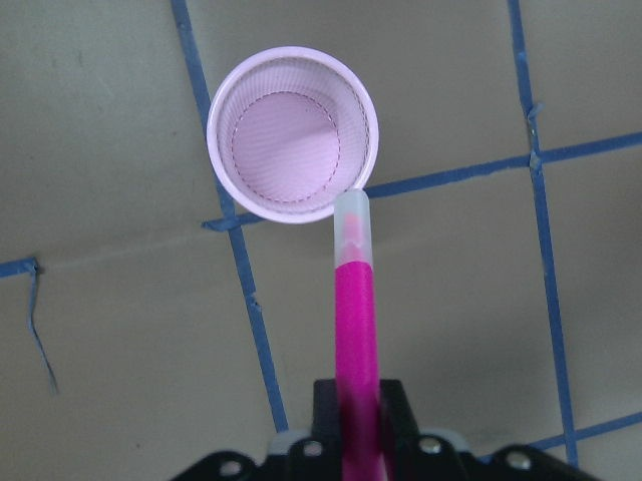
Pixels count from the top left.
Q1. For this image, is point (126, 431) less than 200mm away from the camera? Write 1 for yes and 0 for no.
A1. 0

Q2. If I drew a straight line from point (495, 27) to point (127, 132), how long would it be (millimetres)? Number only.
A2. 279

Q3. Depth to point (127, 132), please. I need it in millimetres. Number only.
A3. 328

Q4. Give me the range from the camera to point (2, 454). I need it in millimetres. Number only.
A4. 351

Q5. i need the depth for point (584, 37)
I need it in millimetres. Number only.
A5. 355

